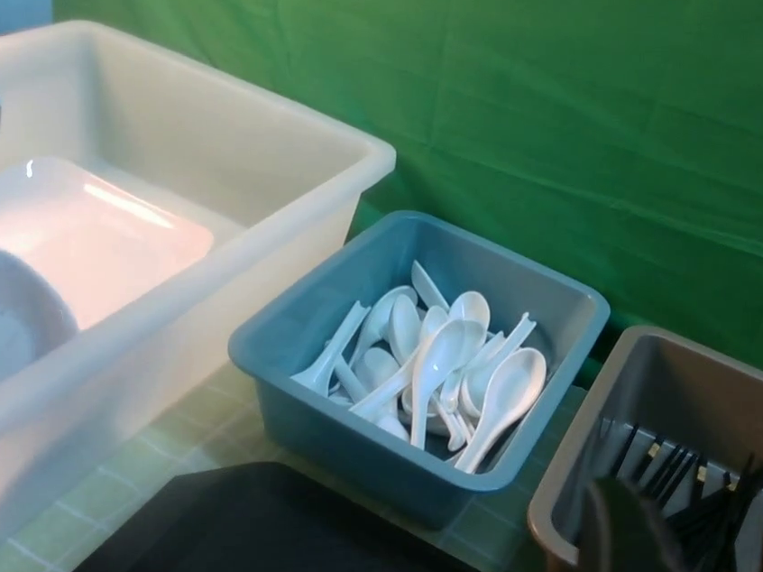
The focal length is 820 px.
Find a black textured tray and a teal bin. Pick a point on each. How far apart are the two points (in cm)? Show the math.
Black textured tray: at (252, 554), depth ≈ 55.9 cm
Teal bin: at (396, 471), depth ≈ 56.7 cm
Offset in the image plane ≈ 11.3 cm
Depth offset = 56.7 - 55.9 = 0.8 cm
Straight-line distance = sqrt(offset in the image plane^2 + depth offset^2) = sqrt(11.3^2 + 0.8^2) = 11.3 cm
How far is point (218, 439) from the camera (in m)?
0.648
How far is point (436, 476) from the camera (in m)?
0.533
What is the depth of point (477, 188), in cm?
76.7
